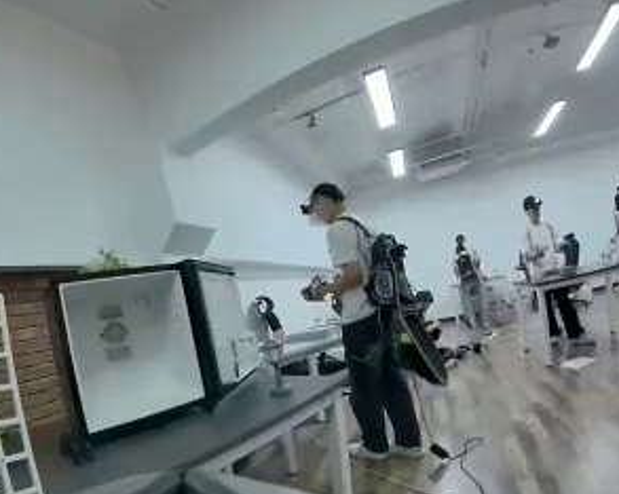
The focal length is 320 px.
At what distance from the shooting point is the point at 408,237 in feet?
18.426

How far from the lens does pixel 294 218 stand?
407.7 centimetres

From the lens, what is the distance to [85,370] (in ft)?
2.538

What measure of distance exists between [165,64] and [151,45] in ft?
0.853

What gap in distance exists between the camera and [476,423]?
1.980 meters

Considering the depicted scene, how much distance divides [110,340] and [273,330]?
211.0 cm

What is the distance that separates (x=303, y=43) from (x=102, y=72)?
1.283 meters

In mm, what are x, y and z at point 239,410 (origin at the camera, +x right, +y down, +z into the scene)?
(-178, 470, 830)

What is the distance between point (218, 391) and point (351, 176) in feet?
17.722

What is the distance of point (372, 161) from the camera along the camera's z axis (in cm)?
565.8

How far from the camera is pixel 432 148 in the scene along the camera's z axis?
5.386 metres

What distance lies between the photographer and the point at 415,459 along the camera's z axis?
65.79 inches

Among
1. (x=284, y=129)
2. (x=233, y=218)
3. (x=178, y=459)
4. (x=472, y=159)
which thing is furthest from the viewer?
(x=472, y=159)

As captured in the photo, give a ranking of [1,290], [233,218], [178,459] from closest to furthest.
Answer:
[178,459] < [1,290] < [233,218]

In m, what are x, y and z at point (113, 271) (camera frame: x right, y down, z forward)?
(-0.531, 0.053, 0.761)

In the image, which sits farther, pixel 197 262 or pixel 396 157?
pixel 396 157

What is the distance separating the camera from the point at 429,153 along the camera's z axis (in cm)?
540.7

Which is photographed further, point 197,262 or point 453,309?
point 453,309

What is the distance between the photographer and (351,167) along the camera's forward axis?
5.634 meters

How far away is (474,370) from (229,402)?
3.008m

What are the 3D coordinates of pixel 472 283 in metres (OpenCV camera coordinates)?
(2.353, 0.458, 4.721)

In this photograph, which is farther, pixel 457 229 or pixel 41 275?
pixel 457 229

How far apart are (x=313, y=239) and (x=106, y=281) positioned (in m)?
3.749
